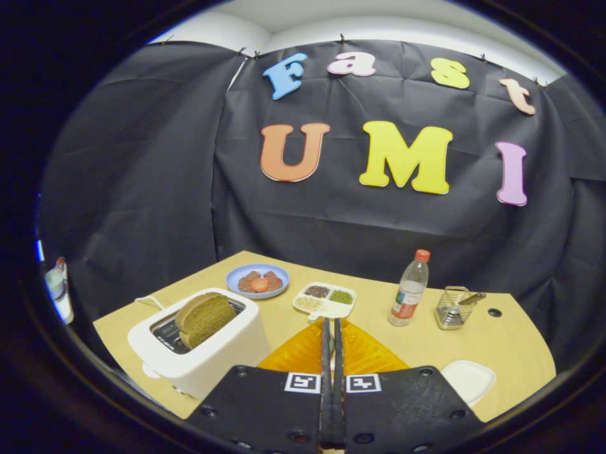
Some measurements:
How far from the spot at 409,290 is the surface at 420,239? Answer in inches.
The surface at 420,239 and the spot at 409,290 sit about 15.8 in from each other.

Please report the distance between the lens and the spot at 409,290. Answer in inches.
The estimated depth of the spot at 409,290 from the camera is 15.2 in.

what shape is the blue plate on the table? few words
Round or oval

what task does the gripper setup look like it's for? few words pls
Tabletop food prep, probably making toast

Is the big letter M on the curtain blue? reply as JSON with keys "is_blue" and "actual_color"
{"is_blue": false, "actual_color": "yellow"}

